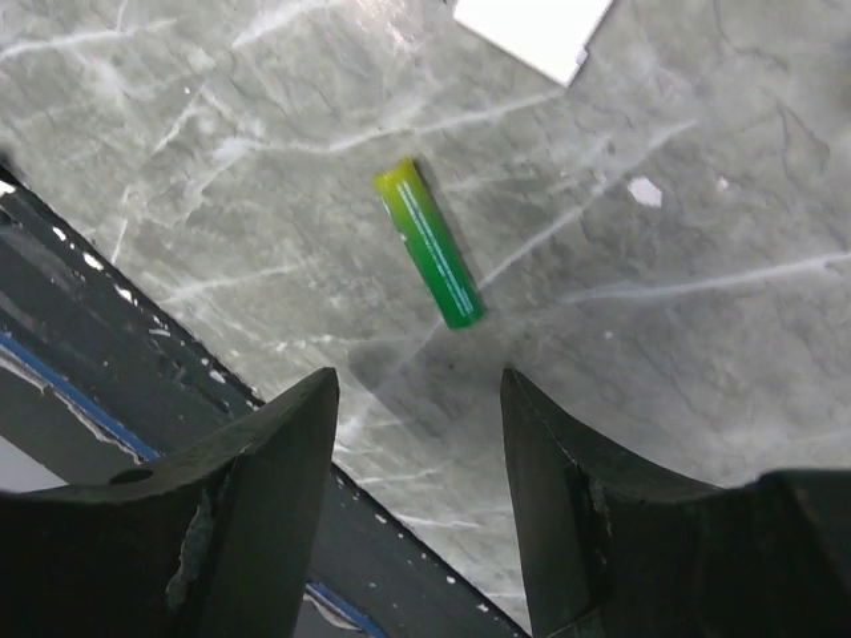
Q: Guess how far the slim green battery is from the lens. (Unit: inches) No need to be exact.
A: 5 in
